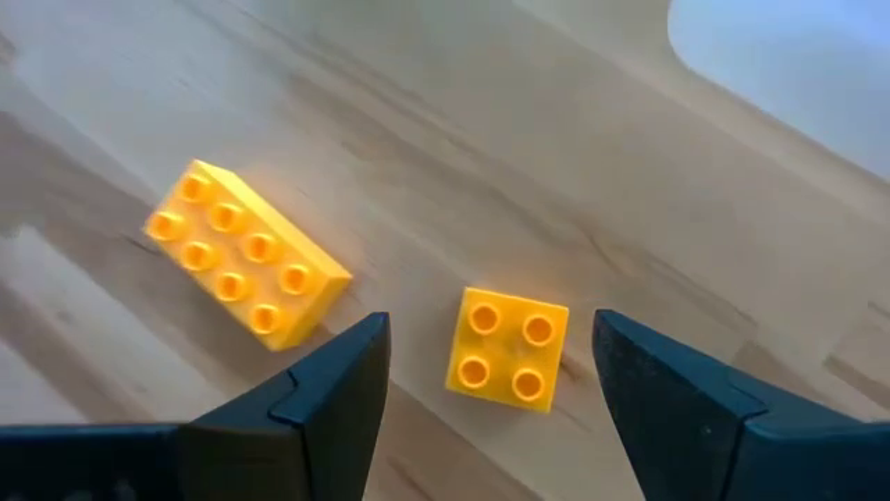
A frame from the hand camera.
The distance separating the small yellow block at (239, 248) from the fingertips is 92 millimeters.
